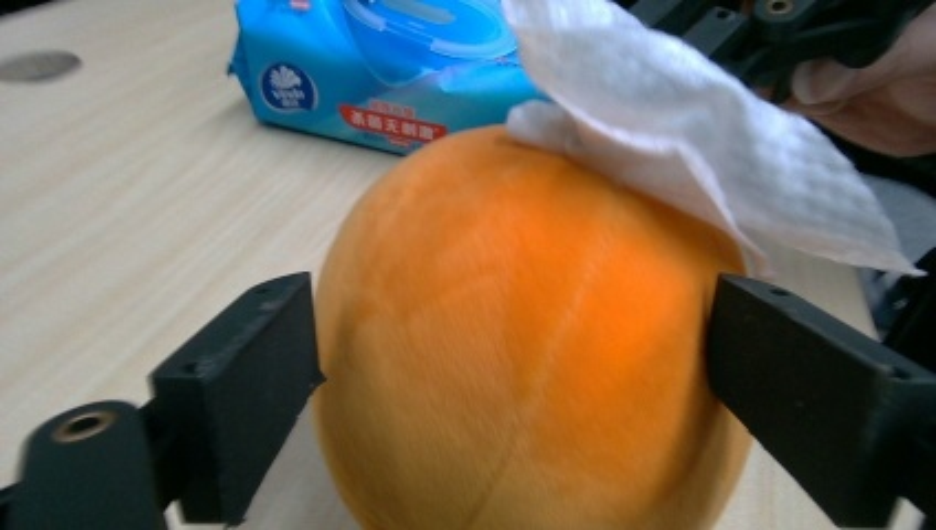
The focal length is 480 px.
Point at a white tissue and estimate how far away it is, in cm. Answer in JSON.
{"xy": [652, 115], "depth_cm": 9.2}
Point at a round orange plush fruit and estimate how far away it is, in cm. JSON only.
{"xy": [522, 414], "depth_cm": 8.7}
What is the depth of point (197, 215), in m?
0.235
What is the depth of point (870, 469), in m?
0.061
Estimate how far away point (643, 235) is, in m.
0.099
